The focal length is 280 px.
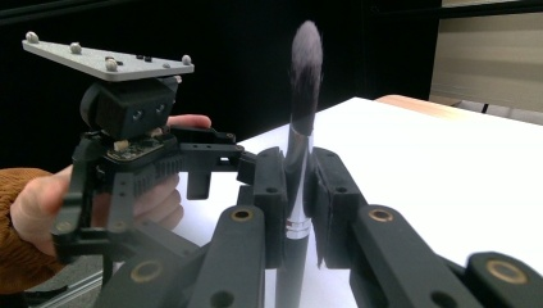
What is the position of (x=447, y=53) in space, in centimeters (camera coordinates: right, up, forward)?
(91.1, 51.8, 141.7)

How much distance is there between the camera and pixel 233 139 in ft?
0.754

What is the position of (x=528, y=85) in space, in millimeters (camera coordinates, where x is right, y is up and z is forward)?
(1100, 293, 1178)

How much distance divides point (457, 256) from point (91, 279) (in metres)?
1.394

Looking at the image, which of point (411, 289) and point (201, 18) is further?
point (201, 18)

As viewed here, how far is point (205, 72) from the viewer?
2.703 ft

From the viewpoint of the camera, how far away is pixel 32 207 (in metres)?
0.185

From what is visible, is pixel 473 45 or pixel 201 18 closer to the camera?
pixel 201 18

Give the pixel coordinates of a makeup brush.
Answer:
[301,121]

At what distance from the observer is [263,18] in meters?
0.867

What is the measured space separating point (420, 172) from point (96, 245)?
335 mm

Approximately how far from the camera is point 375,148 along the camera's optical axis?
0.403m

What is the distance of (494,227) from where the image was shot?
24.6cm

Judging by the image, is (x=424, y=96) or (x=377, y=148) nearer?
(x=377, y=148)

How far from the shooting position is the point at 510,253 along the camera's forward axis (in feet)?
0.729

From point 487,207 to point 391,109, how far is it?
0.889 feet

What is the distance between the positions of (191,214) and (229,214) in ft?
0.994

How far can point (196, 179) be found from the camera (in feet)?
0.758
